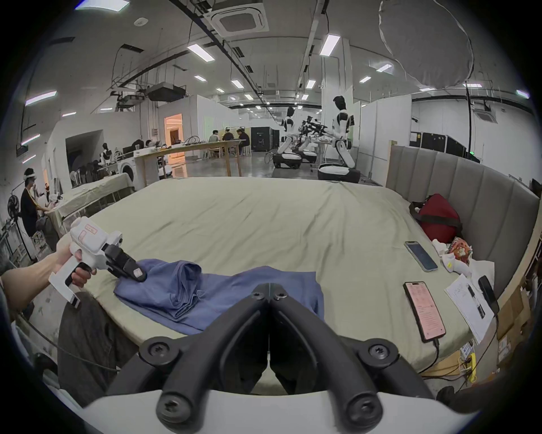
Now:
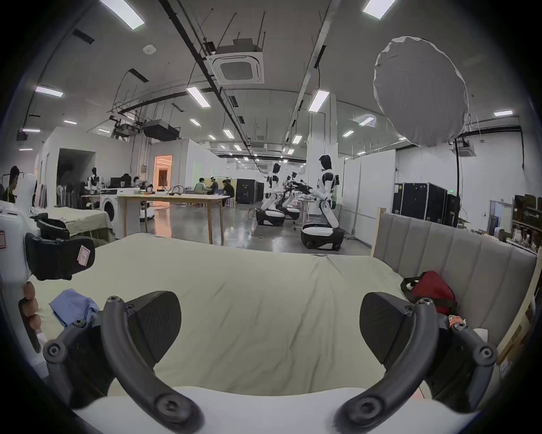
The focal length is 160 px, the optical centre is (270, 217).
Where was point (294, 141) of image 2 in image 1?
[307, 86]
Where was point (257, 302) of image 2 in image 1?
[274, 207]
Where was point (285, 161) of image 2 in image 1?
[300, 107]
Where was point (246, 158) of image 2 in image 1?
[258, 107]
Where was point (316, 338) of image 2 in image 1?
[327, 232]
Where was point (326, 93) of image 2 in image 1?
[337, 37]
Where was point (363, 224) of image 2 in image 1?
[379, 167]
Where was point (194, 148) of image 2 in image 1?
[203, 103]
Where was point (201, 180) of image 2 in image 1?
[214, 132]
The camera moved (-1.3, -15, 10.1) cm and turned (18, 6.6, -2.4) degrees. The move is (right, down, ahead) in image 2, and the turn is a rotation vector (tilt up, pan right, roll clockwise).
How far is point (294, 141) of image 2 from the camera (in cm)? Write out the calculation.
Same point in image 1: (307, 86)
Lens distortion: too large to triangulate
Estimated depth ≈ 678.4 cm
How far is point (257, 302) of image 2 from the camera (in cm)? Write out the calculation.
Same point in image 1: (274, 207)
Lens distortion: too large to triangulate
Estimated depth ≈ 54.1 cm
